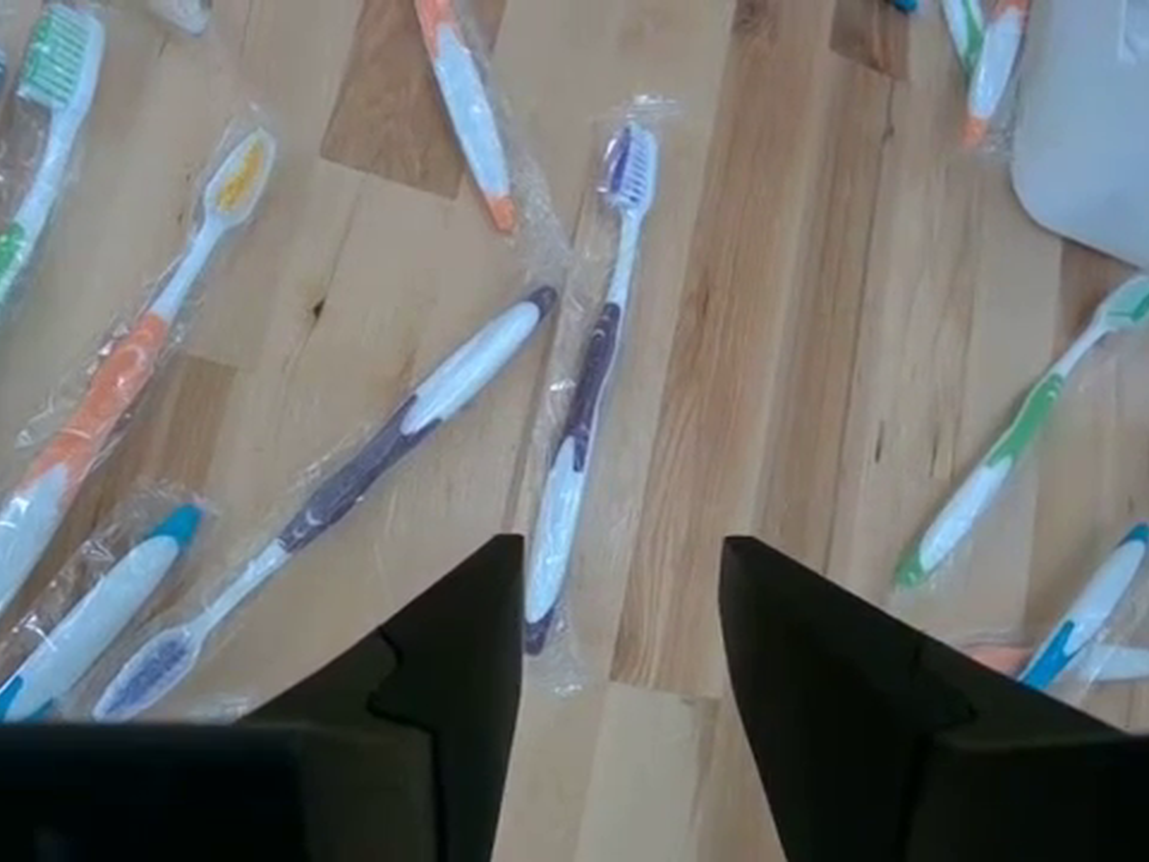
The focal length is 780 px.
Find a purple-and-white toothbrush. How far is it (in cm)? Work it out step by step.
Pixel: (633, 152)
Endpoints: (538, 653), (641, 125)
Size in pixels = √((641 - 538)² + (653 - 125)²) = 538 px
Real size ≈ 18.7 cm
Depth = focal length × real size / size in pixels = 780 × 18.7 / 538 = 27.1 cm
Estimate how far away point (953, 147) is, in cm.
33.0
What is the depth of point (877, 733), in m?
0.06
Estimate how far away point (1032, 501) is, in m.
0.32
